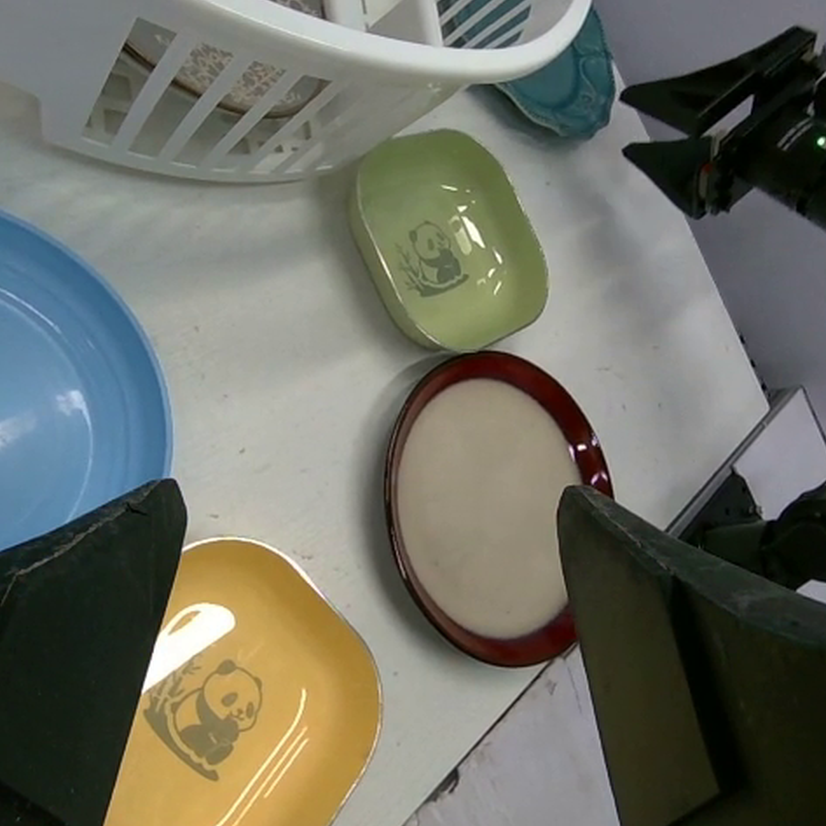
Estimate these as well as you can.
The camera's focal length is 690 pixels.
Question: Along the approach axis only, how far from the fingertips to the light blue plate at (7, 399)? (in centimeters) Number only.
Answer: 11.6

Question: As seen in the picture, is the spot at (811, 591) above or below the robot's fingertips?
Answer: below

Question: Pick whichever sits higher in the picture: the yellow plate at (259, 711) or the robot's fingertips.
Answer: the robot's fingertips

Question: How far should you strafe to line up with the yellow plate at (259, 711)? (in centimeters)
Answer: left 6.1

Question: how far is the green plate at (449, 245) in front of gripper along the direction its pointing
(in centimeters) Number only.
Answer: 32.1

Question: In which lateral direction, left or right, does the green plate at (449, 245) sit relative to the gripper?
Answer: right

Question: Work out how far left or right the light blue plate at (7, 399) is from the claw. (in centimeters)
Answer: left 16.6

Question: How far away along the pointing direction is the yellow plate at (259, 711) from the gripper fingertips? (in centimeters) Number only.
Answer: 2.1

